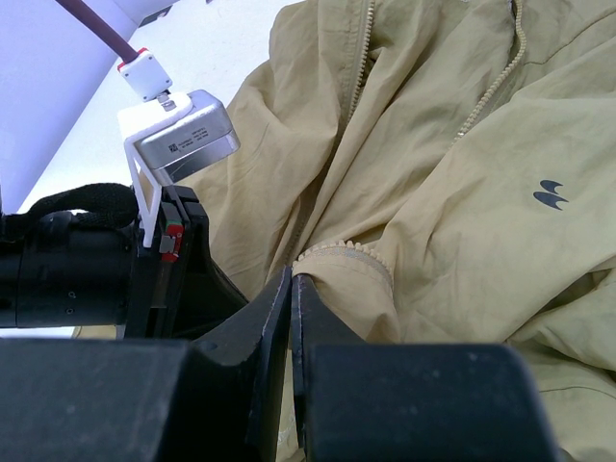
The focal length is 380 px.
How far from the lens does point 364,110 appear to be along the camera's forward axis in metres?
0.272

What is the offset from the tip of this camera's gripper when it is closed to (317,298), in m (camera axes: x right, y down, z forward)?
(0.009, 0.001, -0.041)

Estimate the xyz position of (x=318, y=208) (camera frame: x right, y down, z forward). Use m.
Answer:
(0.007, -0.021, 0.281)

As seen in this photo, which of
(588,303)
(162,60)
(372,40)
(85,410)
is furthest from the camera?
(162,60)

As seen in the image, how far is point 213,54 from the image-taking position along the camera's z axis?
22.44 inches

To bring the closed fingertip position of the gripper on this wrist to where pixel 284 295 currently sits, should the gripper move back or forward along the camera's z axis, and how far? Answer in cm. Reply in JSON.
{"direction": "back", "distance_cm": 3.8}

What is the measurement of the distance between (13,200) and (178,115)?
751 mm

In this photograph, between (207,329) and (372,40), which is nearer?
(207,329)

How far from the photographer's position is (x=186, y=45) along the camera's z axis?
0.642 metres

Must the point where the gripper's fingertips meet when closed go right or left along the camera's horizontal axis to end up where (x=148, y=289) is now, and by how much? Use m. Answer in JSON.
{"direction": "left", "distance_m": 0.071}

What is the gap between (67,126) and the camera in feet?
2.545

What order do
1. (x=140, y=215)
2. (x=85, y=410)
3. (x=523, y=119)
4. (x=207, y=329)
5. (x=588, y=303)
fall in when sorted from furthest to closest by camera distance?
(x=207, y=329), (x=523, y=119), (x=140, y=215), (x=588, y=303), (x=85, y=410)

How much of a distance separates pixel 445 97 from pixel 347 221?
0.106 m

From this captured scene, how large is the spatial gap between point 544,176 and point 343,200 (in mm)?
131

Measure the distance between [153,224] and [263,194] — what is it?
5.03 inches

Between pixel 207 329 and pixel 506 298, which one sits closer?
pixel 506 298

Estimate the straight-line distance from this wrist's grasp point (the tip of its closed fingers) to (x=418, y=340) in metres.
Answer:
0.078

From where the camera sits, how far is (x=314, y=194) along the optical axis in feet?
0.940

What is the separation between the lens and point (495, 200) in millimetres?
199

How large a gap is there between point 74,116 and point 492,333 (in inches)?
35.28

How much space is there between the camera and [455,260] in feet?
0.634

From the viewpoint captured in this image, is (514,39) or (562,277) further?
(514,39)

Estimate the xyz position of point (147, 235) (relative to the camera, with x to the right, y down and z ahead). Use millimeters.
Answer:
(-74, -1, 173)

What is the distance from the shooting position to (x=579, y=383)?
0.138 m

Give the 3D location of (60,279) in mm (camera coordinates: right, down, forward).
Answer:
(-115, 20, 173)

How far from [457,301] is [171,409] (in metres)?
0.171

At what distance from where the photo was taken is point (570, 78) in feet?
0.709
